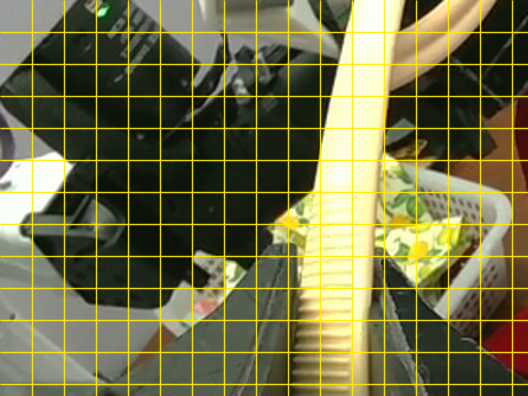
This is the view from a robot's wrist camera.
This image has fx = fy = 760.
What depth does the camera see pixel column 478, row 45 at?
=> 28.2 cm
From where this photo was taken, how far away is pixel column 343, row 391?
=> 10.5 cm
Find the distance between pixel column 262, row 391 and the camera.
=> 8.1 cm
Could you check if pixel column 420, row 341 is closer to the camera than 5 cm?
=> nope
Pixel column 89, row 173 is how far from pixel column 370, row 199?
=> 21.8 cm
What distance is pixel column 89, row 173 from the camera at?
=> 32.0 cm
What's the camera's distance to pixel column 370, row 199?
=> 12.0 cm
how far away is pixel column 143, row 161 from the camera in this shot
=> 30.2 cm
